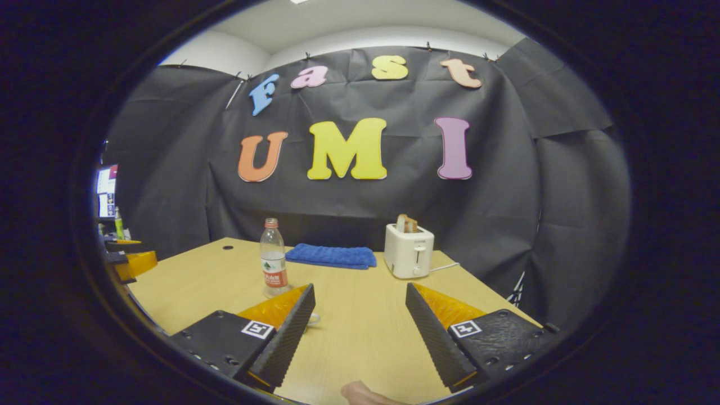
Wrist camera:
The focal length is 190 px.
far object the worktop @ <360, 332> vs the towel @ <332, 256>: towel
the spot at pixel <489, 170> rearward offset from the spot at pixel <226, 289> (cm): 27.4
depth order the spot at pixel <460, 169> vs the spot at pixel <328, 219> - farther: spot at pixel <328, 219>
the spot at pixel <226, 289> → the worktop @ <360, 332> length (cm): 38.3
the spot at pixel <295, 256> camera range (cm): 65.2
